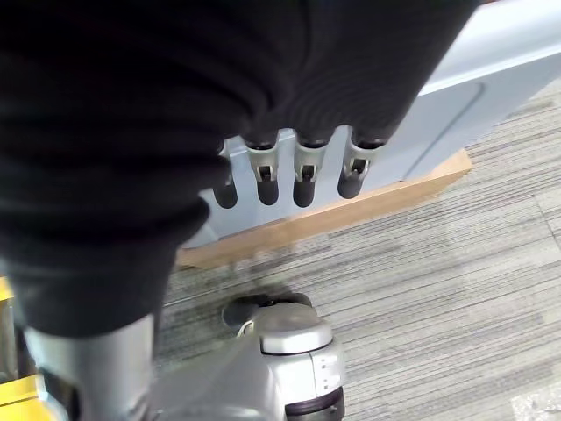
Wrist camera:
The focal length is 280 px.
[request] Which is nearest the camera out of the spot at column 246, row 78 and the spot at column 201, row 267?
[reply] The spot at column 246, row 78
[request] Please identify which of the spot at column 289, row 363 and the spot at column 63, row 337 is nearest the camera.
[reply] The spot at column 63, row 337
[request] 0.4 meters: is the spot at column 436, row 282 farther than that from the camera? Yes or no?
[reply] Yes
